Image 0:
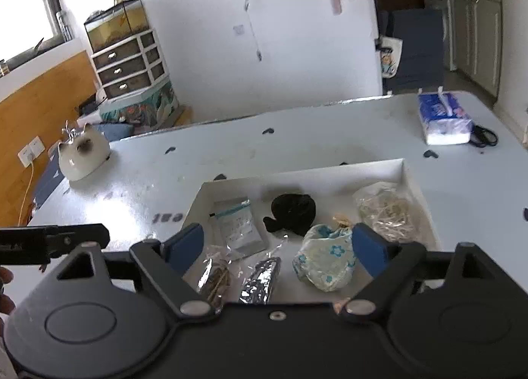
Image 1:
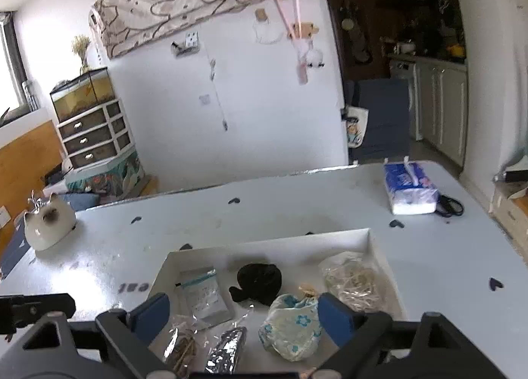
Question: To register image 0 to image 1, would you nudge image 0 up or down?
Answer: down

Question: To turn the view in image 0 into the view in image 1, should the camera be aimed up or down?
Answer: up

